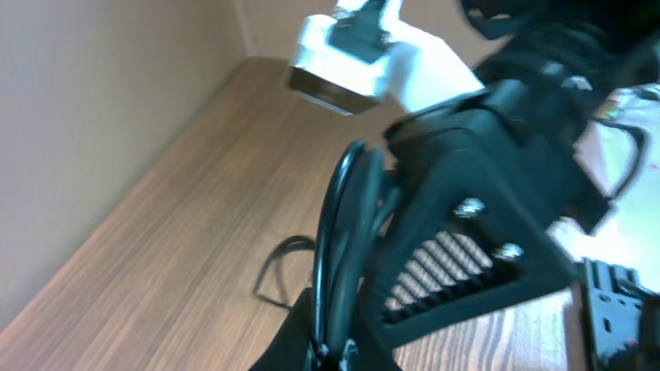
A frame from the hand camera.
- Answer this for the image: point (1, 211) closer to the camera than point (306, 351)? (yes/no)
- no
- Can you tell how far point (197, 61) is from the camera in centimetres?
- 72.6 centimetres
- For this image, determine the depth of point (251, 36). Give it in centimetres.
- 85.1 centimetres
- Let me know whether point (33, 293) is farther from the camera than 30 centimetres. (yes/no)
- yes
- Point (113, 49) vs point (297, 35), which is nearer the lens?
- point (113, 49)
- Give the 3D distance separating point (251, 36) and point (1, 211). Give it in centimetres.
- 62.8 centimetres
- Checking: how far is point (306, 351) from point (113, 49) in centimetres?
- 65.5 centimetres
- Estimate the distance that separates point (297, 35) and point (33, 293). Give it in centimetres.
- 71.1 centimetres
